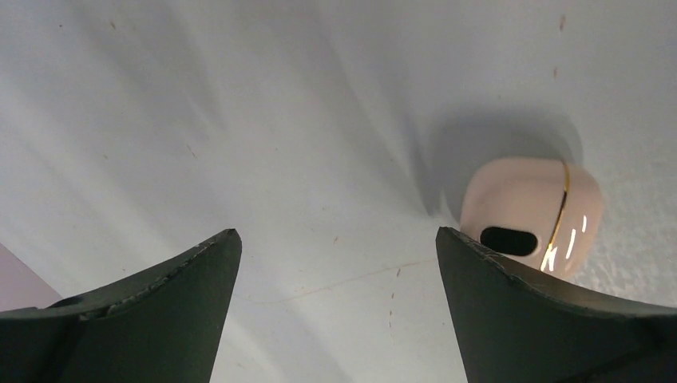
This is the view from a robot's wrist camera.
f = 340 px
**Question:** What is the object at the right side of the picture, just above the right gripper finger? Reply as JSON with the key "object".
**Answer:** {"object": "small rounded pink case"}

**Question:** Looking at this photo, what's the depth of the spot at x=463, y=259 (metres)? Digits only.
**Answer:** 0.12

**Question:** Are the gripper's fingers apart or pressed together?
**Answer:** Apart

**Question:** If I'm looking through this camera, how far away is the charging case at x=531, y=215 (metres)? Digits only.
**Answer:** 0.12

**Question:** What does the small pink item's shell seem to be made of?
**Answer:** Smooth, shiny plastic

